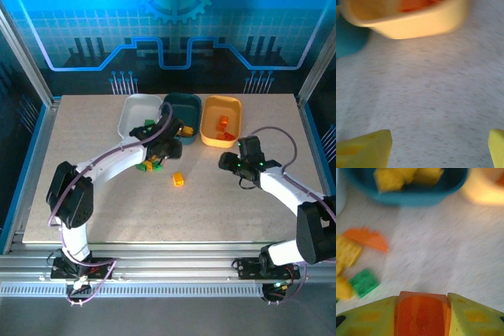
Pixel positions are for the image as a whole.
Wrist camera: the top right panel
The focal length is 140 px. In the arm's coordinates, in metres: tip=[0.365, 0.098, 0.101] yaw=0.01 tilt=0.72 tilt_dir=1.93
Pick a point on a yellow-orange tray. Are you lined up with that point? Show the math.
Yellow-orange tray: pixel (412, 26)
Spot straight below the gripper: (458, 126)
Error right in the picture ≈ -0.041 m
Error up in the picture ≈ 0.114 m
Picture right, in the arm's axes = (cos(yaw), sin(yaw)) = (cos(0.01), sin(0.01)) = (1.000, 0.010)
Picture up, in the arm's axes = (-sin(yaw), cos(yaw)) = (-0.010, 1.000)
Move = error right * picture right + error up * picture up = -0.041 * (1.000, 0.010) + 0.114 * (-0.010, 1.000) = (-0.042, 0.114) m
New position = tip + move = (0.365, 0.098) + (-0.042, 0.114) = (0.323, 0.212) m
Length of the move = sqrt((-0.042)^2 + 0.114^2) = 0.121 m
Lined up (within 0.02 m)? 0.121 >= 0.02, so no
